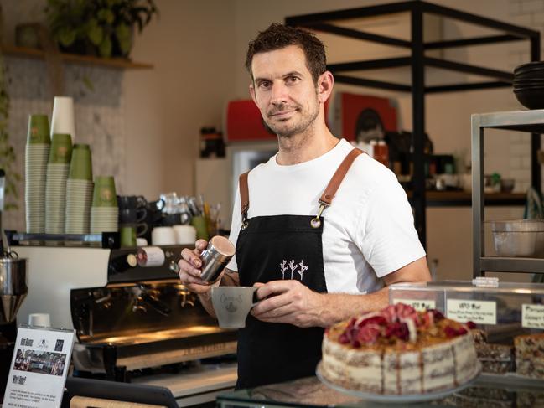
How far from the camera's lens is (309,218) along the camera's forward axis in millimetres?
2262

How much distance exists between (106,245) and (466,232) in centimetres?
433

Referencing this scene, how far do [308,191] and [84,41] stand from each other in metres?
4.35

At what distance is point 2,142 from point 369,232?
4147mm

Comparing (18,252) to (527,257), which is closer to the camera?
(527,257)

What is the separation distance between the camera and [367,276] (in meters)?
2.24

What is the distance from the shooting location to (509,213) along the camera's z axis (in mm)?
6769

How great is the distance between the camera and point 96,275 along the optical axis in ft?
10.5

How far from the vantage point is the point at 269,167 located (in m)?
2.39

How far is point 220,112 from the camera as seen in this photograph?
25.7 feet

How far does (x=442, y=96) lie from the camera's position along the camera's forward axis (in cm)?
710

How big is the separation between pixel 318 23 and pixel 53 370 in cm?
302

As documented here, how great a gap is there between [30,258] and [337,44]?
15.3 feet

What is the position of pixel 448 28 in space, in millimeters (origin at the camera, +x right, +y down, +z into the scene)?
(1354, -1342, 7066)

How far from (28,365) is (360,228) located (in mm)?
938

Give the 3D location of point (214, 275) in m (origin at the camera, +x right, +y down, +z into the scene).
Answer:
(-0.13, 0.17, 2.14)

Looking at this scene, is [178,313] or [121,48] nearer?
[178,313]

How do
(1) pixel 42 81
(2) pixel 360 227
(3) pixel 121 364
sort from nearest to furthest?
1. (2) pixel 360 227
2. (3) pixel 121 364
3. (1) pixel 42 81

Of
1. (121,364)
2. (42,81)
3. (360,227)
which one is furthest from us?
(42,81)

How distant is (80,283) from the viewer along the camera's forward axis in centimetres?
321

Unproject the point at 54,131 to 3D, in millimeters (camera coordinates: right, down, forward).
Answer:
(-817, -274, 3473)

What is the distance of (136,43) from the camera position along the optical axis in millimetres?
7040

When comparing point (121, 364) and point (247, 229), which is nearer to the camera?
point (247, 229)
